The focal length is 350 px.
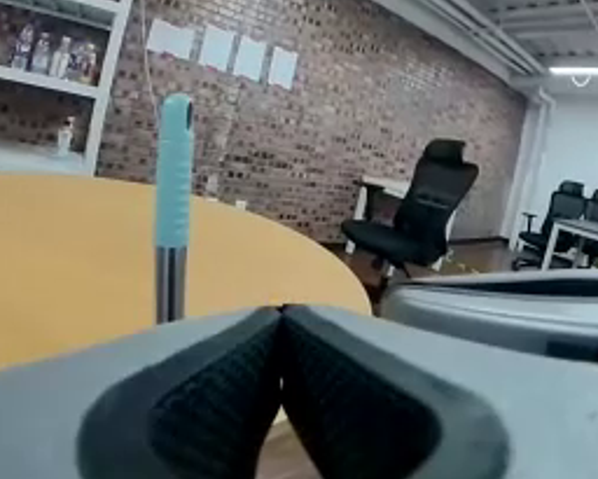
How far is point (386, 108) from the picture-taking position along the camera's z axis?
318.4 cm

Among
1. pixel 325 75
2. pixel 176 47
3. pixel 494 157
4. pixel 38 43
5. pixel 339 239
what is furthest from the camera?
pixel 494 157

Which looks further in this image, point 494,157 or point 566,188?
point 494,157

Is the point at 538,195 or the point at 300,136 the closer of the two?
the point at 300,136

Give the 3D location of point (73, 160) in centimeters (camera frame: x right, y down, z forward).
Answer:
(-121.1, -37.0, 165.8)

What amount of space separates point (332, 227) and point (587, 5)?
2.982 metres

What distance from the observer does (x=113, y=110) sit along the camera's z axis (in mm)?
1969

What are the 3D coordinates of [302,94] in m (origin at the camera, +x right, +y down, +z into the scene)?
(0.035, -1.149, 2.648)

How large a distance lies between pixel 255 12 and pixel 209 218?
1978 mm

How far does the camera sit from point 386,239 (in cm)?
207.2

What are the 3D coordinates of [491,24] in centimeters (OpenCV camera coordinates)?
(199.5, -203.1, 284.3)

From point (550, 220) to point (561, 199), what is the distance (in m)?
0.289

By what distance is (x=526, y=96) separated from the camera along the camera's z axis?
467.8cm

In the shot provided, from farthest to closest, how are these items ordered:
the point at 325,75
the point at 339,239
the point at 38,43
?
the point at 339,239 → the point at 325,75 → the point at 38,43

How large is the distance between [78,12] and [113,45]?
1.720ft

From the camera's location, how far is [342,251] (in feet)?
11.100

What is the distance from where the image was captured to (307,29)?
2.435 meters

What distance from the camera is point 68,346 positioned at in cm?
36.0

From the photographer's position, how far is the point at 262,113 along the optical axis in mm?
2528

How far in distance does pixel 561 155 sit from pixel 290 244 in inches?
203.94

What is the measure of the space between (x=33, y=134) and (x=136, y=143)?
66.0 centimetres

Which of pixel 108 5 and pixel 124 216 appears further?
pixel 108 5

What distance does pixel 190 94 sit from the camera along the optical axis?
218.9 cm
